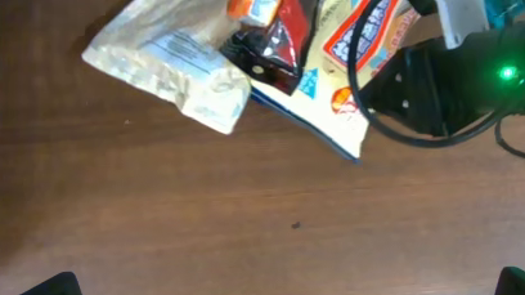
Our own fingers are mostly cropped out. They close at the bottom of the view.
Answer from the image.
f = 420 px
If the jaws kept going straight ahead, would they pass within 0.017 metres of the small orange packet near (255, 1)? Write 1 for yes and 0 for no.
0
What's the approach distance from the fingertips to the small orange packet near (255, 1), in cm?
30.7
